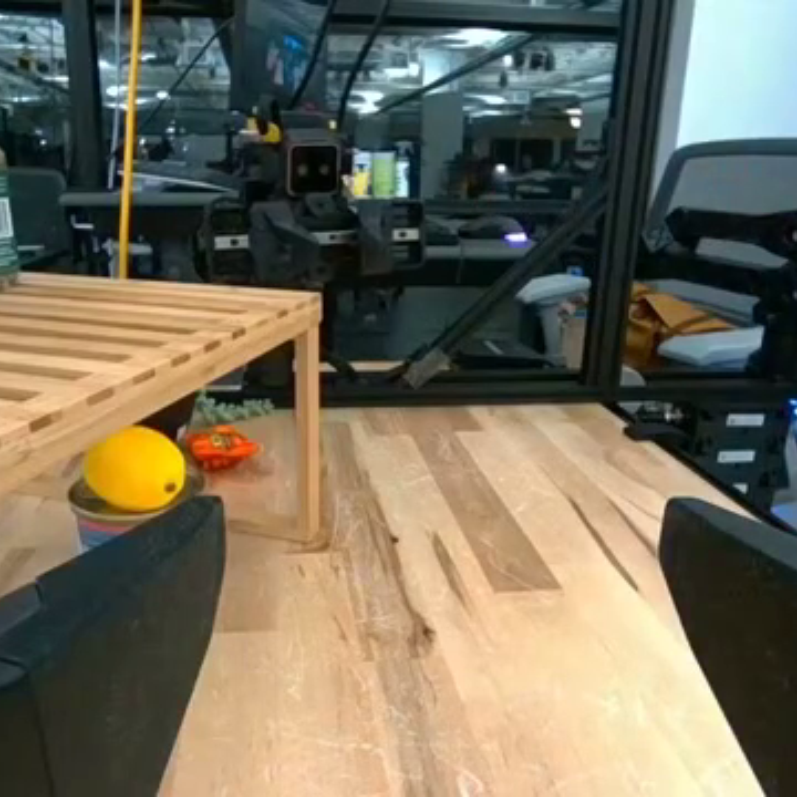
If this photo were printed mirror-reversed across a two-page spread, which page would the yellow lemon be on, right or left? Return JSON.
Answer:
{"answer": "right"}
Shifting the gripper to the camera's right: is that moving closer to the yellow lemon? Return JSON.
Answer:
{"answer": "no"}
